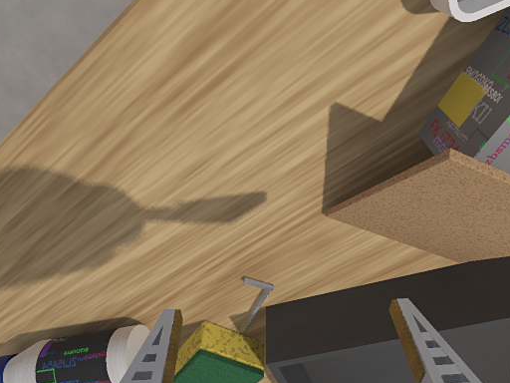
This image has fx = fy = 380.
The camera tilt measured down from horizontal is 56°.
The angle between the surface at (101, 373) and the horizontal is 32°.
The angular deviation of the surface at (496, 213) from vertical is 54°.
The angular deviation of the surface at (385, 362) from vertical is 90°.
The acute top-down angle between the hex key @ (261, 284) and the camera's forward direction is 20°.
